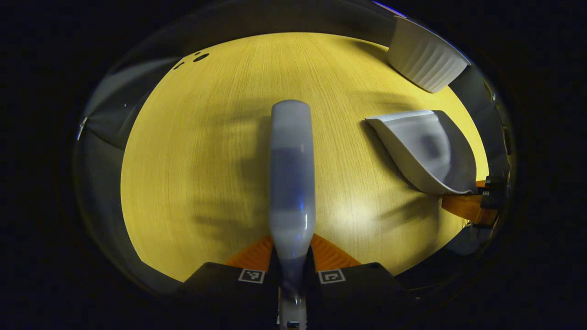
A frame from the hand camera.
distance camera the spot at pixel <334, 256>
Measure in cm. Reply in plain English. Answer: In this image, the depth of the spot at pixel <334, 256> is roughly 8.8 cm.
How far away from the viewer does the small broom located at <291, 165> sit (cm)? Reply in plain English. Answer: The distance from the camera to the small broom located at <291, 165> is 10.9 cm.
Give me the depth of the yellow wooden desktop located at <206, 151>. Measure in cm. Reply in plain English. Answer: The range from the camera to the yellow wooden desktop located at <206, 151> is 16.4 cm.
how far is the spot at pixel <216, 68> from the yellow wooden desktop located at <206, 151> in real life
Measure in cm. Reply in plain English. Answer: The 3D distance between the yellow wooden desktop located at <206, 151> and the spot at pixel <216, 68> comes to 19.6 cm.
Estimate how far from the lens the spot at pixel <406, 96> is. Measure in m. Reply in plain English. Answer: The depth of the spot at pixel <406, 96> is 0.187 m.
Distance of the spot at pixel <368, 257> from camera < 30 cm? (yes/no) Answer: yes
